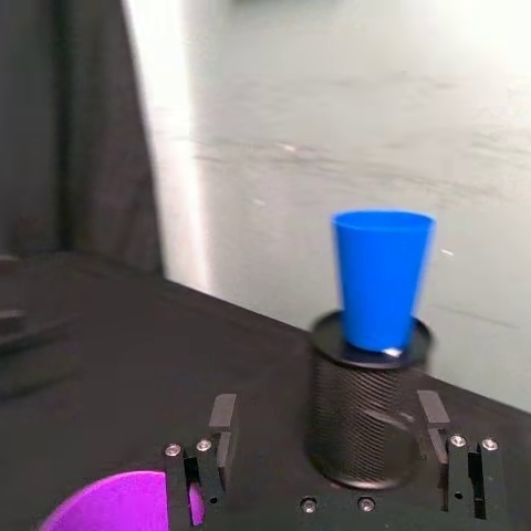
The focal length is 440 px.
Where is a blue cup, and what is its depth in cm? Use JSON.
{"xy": [382, 243], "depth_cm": 24.7}
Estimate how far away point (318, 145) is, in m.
0.767
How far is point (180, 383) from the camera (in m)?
0.414
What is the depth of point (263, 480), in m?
0.302
